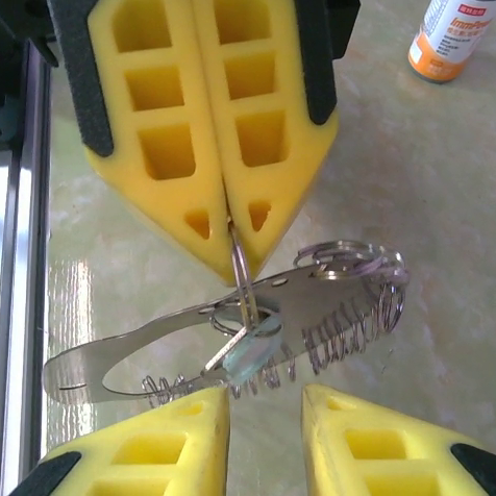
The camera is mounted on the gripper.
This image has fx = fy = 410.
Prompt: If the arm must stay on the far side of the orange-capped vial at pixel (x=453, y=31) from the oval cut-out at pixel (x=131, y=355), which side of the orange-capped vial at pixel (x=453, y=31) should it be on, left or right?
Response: right

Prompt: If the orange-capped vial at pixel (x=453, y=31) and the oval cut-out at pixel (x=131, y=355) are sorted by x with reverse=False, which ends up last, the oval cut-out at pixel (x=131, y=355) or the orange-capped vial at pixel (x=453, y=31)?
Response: the orange-capped vial

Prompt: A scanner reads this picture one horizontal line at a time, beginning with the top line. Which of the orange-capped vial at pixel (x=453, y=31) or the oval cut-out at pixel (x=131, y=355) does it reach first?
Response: the orange-capped vial

